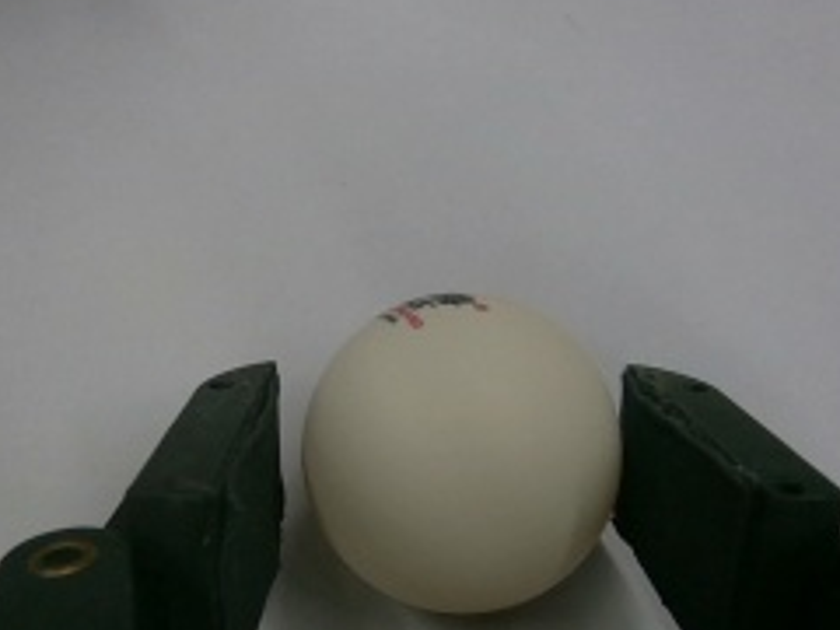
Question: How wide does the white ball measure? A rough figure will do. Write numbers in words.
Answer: Three centimetres.

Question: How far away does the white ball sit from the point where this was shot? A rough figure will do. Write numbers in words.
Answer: Eight centimetres.

